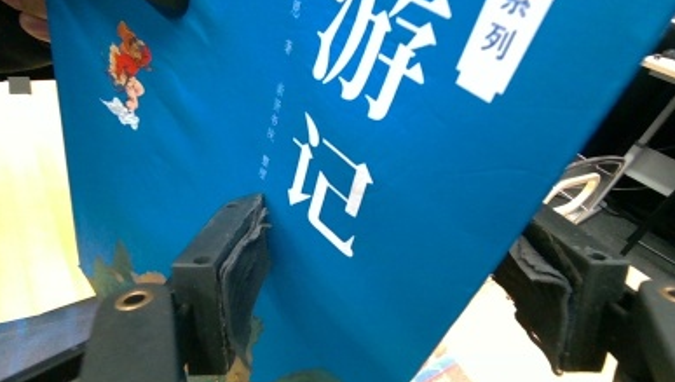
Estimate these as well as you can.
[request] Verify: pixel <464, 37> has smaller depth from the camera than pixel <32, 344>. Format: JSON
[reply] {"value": true}
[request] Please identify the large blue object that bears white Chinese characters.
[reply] A book
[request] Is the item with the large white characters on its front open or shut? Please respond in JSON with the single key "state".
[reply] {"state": "shut"}
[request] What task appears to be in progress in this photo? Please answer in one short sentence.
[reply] A gripper appears to be positioned around a book in order to grasp it.
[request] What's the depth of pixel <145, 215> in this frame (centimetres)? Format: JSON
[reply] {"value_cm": 16.6}
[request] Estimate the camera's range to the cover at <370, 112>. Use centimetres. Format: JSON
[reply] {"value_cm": 8.4}
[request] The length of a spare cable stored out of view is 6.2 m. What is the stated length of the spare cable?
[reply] 6.2 m
